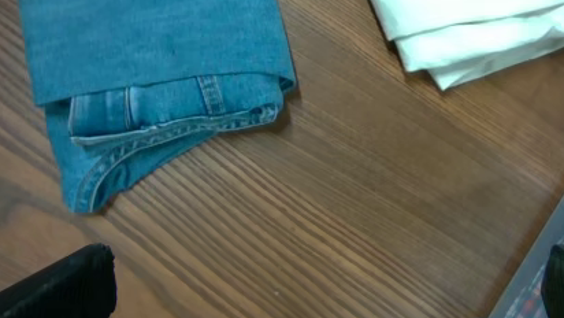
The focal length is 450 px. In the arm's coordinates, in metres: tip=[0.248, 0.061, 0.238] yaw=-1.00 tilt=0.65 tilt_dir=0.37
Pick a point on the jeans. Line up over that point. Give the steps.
Jeans: at (156, 44)
Going straight down, the gripper lands at: (279, 209)
Offset right in the image ~ -0.088 m
Offset up in the image ~ 0.110 m
Image right, in the arm's axes = (cos(yaw), sin(yaw)) = (cos(-1.00), sin(-1.00)) = (0.540, -0.841)
Image up, in the arm's axes = (-sin(yaw), cos(yaw)) = (0.841, 0.540)
Move = offset right * image right + offset up * image up = -0.088 * (0.540, -0.841) + 0.110 * (0.841, 0.540) = (0.045, 0.133) m
New position = tip + move = (0.248, 0.061) + (0.045, 0.133) = (0.293, 0.194) m
Length of the move = sqrt(0.045**2 + 0.133**2) = 0.140 m
Lined up already (within 0.02 m)? 0.140 >= 0.02, so no
